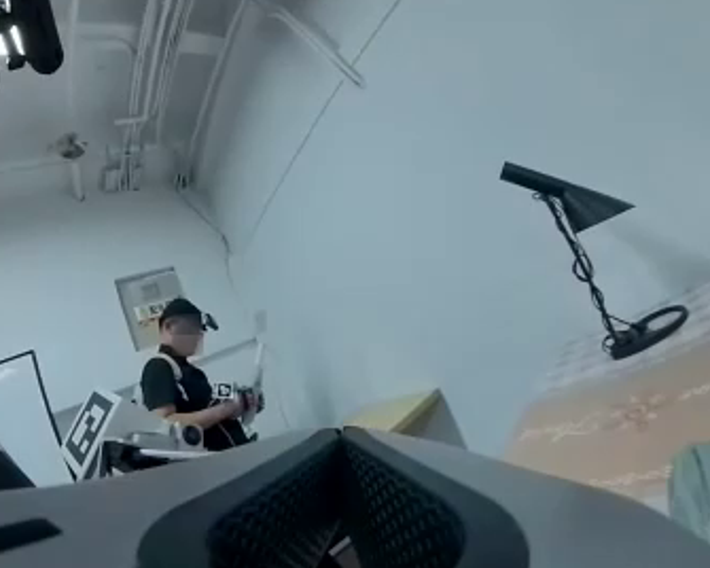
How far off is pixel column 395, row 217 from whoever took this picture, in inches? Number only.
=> 50.9
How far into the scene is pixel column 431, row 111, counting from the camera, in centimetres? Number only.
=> 105.3
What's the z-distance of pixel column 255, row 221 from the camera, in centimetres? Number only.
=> 200.0
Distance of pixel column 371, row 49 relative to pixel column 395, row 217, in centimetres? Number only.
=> 70.4
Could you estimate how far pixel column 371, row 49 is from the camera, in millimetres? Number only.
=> 1120
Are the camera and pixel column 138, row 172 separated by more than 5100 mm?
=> no
